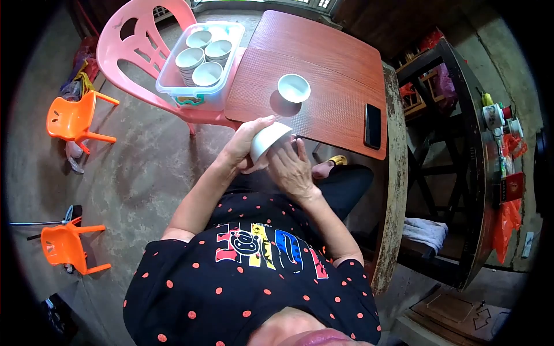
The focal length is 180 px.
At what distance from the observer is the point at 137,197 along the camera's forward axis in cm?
87.9

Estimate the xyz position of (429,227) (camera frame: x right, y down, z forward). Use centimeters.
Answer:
(72.5, 26.6, 57.5)

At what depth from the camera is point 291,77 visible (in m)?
0.48

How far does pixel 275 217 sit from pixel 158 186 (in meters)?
0.89

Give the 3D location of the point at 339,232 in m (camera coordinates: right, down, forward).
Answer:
(0.148, 0.143, 0.386)

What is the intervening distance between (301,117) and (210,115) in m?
0.33

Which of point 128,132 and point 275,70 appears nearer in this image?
point 275,70

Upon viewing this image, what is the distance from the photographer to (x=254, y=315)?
0.14m

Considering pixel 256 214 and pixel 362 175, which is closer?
pixel 256 214

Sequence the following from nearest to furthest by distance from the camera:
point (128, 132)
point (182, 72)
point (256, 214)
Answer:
1. point (256, 214)
2. point (182, 72)
3. point (128, 132)

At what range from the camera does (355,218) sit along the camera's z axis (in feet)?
3.61

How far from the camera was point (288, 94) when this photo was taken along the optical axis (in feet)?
1.57

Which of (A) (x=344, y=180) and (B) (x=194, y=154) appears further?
(B) (x=194, y=154)

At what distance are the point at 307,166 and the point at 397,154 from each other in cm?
50.5

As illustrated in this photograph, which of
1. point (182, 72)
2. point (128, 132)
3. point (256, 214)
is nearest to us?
point (256, 214)

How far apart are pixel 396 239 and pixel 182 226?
779 mm

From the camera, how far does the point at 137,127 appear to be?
0.91m

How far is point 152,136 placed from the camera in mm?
937

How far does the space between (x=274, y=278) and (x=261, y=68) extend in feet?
1.90

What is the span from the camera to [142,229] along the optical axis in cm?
86.2

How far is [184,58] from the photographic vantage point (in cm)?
44.3

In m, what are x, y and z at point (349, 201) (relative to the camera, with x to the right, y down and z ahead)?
(0.245, 0.099, 0.559)

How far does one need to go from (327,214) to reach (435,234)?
61.7 cm
